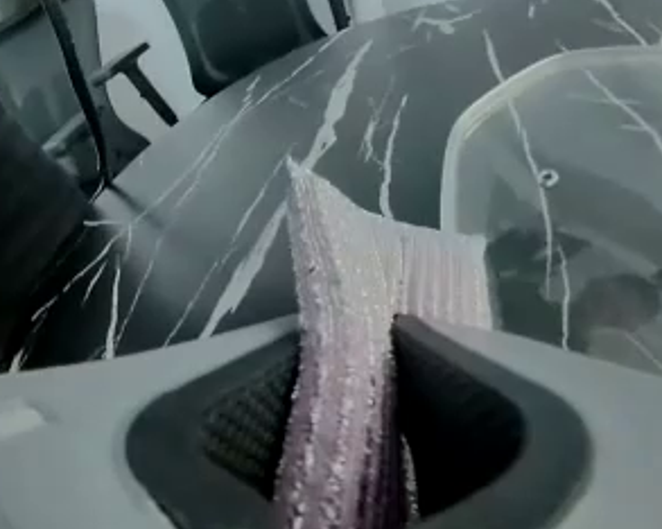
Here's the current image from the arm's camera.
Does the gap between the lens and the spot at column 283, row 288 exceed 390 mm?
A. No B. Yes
A
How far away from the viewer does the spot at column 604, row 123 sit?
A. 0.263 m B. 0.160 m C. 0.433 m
B
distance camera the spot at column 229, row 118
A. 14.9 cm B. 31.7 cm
B
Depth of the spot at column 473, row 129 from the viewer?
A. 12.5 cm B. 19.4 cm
B
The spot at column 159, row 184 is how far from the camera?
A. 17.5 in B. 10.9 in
B
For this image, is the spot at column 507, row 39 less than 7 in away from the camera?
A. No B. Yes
A
